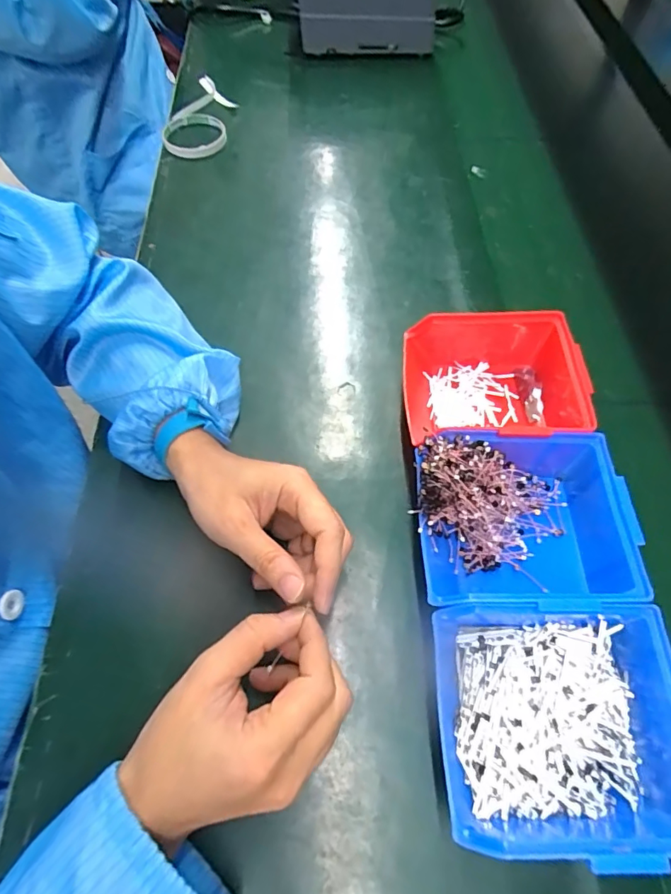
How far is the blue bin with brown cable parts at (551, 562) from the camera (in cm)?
34.4
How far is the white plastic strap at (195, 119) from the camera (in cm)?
65.5
